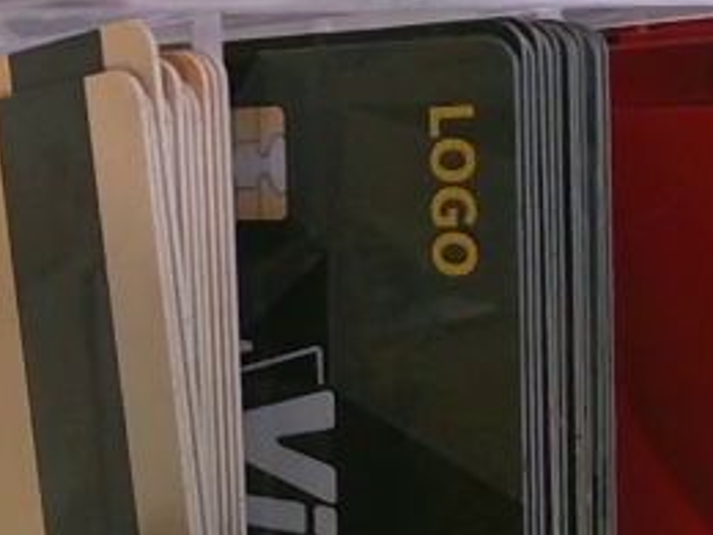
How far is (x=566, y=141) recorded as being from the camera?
93 mm

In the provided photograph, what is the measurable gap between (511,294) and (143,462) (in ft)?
0.109

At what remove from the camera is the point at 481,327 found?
93 millimetres

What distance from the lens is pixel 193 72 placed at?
8.8 cm

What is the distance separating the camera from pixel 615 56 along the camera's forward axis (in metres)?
0.106

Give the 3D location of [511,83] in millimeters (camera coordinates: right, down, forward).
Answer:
(12, -15, 90)

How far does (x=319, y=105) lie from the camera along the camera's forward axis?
0.096 metres

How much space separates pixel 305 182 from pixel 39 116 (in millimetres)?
24

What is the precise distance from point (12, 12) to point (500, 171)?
0.073 meters

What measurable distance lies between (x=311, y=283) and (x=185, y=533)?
2.4cm

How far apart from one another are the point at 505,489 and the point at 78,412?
3.7cm

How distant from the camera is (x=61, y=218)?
0.293 feet

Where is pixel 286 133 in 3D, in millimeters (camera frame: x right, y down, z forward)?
(-6, -12, 97)

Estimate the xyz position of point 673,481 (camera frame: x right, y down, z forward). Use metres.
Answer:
(0.028, 0.019, 0.105)

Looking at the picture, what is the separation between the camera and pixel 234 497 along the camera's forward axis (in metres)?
0.092

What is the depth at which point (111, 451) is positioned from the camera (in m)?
0.090

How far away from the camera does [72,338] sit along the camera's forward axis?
3.57 inches
